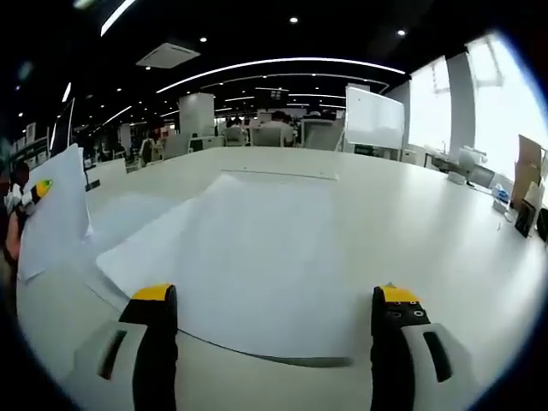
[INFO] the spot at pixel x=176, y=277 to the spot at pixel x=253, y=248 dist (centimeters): 7.7
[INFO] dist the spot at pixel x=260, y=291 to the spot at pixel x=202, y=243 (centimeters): 8.5
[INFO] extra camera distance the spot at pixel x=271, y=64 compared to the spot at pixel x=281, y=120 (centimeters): 133.8
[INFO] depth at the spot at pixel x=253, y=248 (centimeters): 16.8
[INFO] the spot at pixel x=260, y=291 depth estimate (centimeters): 12.2
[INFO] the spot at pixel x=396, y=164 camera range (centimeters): 70.7
